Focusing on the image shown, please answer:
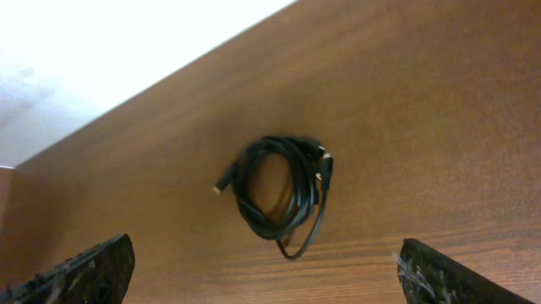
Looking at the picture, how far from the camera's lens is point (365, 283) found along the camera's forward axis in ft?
0.991

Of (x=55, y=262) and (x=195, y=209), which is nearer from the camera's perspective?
(x=195, y=209)

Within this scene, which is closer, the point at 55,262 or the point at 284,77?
the point at 284,77

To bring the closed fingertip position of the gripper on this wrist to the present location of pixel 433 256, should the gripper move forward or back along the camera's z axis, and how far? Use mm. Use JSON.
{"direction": "back", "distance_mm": 17}

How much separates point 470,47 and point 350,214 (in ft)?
0.785

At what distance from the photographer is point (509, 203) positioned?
10.26 inches

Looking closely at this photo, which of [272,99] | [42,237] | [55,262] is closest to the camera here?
[272,99]

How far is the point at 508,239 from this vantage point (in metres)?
0.254

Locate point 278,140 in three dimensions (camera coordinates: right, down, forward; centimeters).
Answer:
(1.4, -1.4, 38.1)

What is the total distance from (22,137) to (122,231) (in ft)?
1.484

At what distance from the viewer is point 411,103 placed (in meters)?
0.330

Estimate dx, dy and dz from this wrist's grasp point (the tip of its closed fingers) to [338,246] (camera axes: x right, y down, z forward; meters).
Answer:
(0.084, 0.079, 0.232)

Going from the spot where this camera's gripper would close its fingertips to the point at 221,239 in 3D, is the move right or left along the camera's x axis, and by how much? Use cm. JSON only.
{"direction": "left", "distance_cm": 6.9}

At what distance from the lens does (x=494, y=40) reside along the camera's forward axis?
1.000 feet

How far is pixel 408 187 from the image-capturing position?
307mm

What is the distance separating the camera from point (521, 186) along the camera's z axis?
0.260m

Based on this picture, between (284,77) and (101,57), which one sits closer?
(284,77)

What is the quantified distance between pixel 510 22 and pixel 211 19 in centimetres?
41.5

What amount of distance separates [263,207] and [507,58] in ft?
1.099

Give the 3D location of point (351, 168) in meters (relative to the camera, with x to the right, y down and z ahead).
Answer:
(0.104, 0.022, 0.345)

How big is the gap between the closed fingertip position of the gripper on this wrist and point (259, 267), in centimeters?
30.0

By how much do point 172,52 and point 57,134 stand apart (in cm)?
45.5

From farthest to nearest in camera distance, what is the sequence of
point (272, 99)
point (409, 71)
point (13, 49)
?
point (13, 49) > point (272, 99) > point (409, 71)

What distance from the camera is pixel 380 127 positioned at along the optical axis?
1.116 feet

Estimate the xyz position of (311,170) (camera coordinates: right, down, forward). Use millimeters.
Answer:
(55, 24, 348)

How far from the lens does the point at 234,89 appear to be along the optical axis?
484 millimetres

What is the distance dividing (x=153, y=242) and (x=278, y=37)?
0.417 meters
